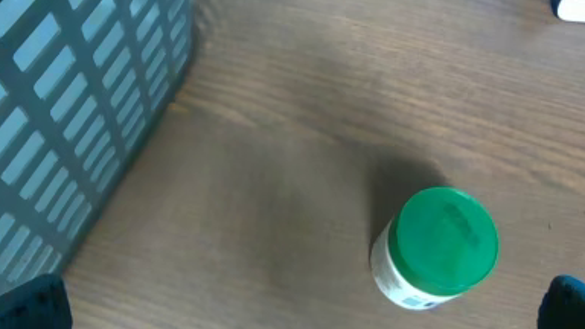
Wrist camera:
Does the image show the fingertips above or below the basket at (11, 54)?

below

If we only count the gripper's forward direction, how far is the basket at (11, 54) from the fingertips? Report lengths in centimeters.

11.2

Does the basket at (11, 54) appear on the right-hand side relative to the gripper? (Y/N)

N

